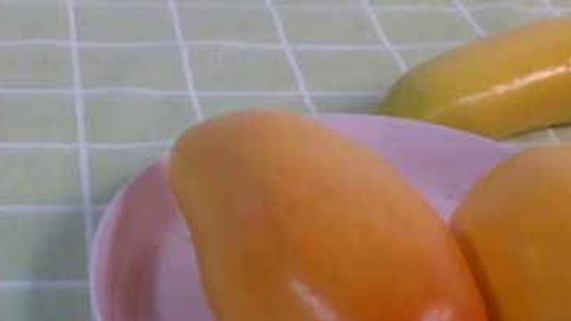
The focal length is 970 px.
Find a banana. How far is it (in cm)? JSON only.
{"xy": [566, 70], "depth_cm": 38.9}
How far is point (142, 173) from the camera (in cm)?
32.8
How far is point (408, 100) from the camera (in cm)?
38.2
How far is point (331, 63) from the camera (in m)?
0.44
